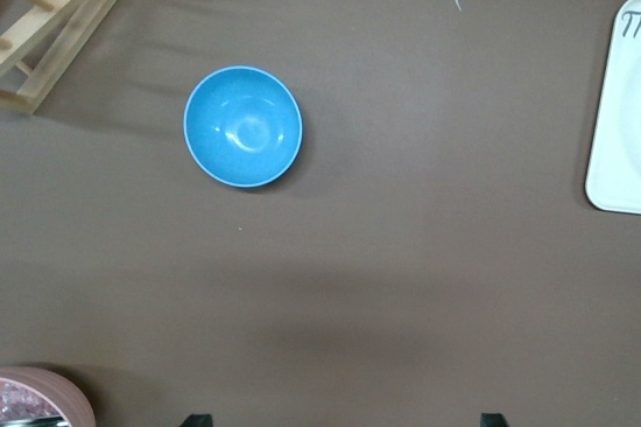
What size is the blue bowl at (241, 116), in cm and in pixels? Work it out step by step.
Real size ~ 13.7 cm
Edges: (242, 67), (242, 187)
Size in the image = 187 - 67 = 120 px
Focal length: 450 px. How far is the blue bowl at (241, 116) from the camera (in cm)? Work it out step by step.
Distance = focal length * real size / size in the image = 450 * 13.7 / 120 = 51.4 cm
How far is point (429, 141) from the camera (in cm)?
57.9
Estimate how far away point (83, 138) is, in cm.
56.0
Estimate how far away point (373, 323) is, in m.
0.617
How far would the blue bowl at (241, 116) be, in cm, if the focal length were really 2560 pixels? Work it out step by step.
Distance = focal length * real size / size in the image = 2560 * 13.7 / 120 = 292.3 cm
